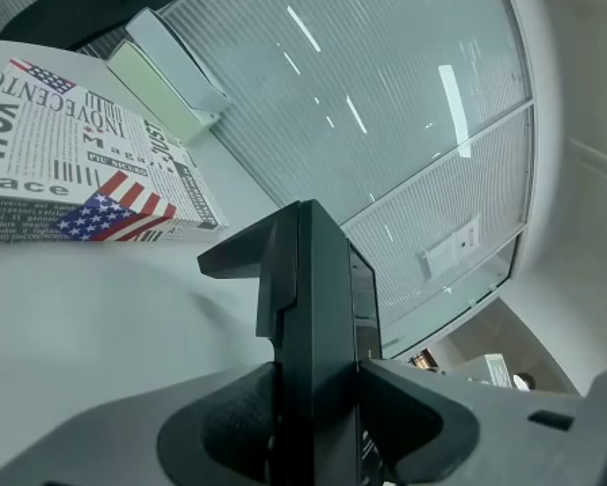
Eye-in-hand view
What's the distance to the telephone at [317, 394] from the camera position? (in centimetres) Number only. 8.2
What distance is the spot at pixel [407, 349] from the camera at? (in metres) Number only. 1.987
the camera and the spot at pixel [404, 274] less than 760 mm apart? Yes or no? no
